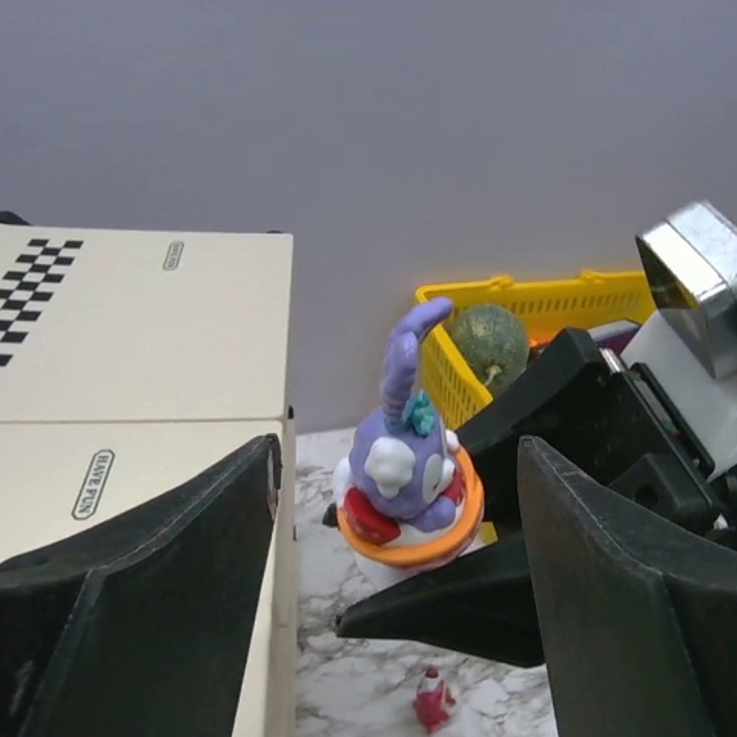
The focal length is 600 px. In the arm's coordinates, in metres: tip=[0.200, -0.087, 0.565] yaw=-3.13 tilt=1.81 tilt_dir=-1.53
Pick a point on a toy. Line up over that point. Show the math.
Toy: pixel (407, 478)
Where the gripper would land: (363, 695)
Offset right in the image ≈ 0.004 m
Offset up in the image ≈ 0.008 m
Image right, in the arm's axes = (cos(yaw), sin(yaw)) = (cos(-3.13), sin(-3.13)) = (-1.000, -0.012)
Image up, in the arm's axes = (-sin(yaw), cos(yaw)) = (0.012, -1.000)
Move = offset right · image right + offset up · image up = 0.004 · (-1.000, -0.012) + 0.008 · (0.012, -1.000) = (-0.004, -0.008) m
New position = tip + move = (0.200, -0.087) + (-0.004, -0.008) = (0.196, -0.095) m
Distance to move = √((-0.004)² + (-0.008)²) = 0.009 m
Lined up already (within 0.02 m)? 0.009 < 0.02, so yes
